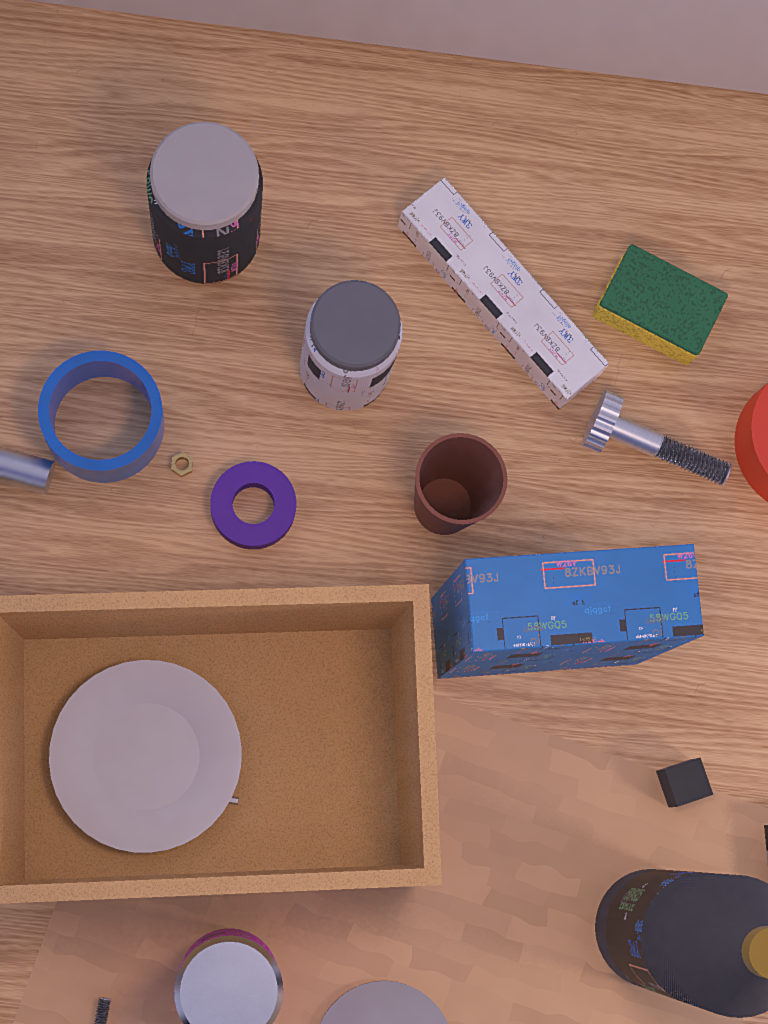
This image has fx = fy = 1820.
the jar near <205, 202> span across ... 0.08 meters
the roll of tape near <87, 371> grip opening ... 0.09 meters
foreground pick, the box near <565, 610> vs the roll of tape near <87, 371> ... the box
